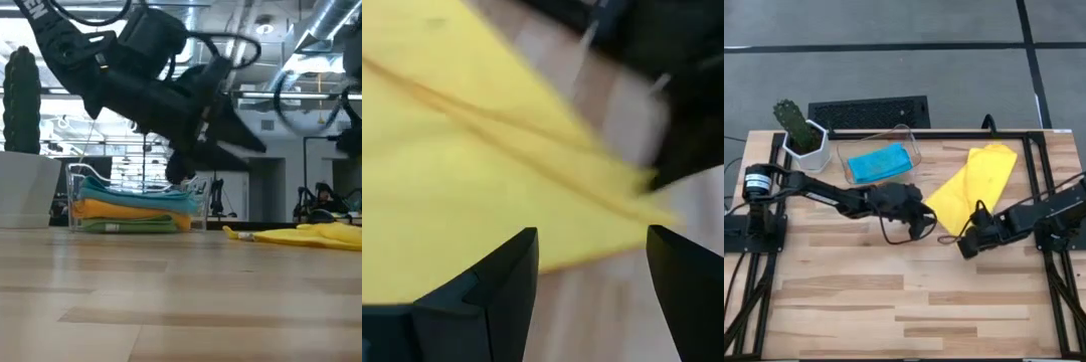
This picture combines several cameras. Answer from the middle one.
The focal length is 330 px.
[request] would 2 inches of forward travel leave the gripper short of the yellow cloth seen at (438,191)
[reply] yes
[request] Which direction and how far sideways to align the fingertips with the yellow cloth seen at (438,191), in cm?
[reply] Something like 8.6 centimeters to the left.
